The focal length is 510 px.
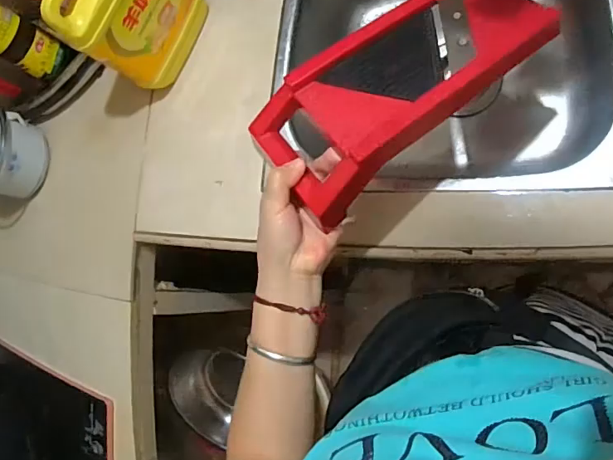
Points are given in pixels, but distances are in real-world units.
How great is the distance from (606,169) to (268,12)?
17.61 inches

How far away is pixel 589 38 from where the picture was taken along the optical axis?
546 mm

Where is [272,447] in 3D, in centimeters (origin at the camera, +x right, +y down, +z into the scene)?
(-3.6, 18.9, 41.6)

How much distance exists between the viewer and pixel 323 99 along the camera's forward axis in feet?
1.359

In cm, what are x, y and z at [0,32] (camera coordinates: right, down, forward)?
(-43.7, -24.1, 57.2)

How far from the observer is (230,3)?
63.2 cm

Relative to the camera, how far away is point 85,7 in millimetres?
473

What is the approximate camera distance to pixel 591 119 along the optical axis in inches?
21.81

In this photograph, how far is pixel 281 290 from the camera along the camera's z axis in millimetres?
426

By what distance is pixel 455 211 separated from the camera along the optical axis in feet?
1.645

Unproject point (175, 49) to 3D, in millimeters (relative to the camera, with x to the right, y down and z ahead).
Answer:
(-177, -223, 614)

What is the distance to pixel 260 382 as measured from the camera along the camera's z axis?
0.431 metres

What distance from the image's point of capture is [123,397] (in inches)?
25.07
